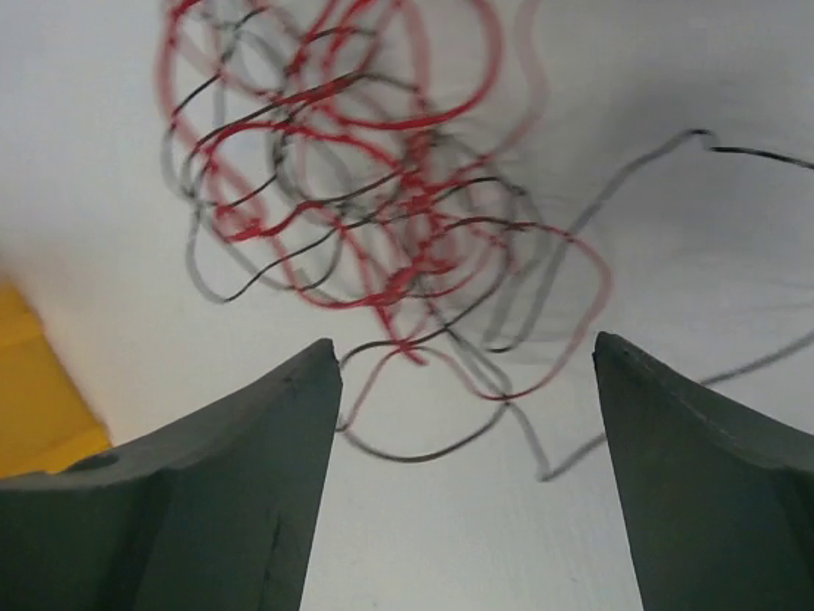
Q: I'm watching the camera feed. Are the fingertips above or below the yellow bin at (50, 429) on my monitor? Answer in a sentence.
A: In the picture, the fingertips are above the yellow bin at (50, 429).
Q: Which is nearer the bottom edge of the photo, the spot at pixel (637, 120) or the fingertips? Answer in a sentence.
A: The fingertips are closer to the bottom edge than the spot at pixel (637, 120).
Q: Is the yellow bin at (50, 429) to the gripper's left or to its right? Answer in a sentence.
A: Horizontally, the yellow bin at (50, 429) is offset from the gripper to the left.
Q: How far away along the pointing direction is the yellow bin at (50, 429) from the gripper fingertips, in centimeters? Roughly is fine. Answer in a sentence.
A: In the gripper's forward direction, the gap from the tips to the yellow bin at (50, 429) measures 8 centimeters.
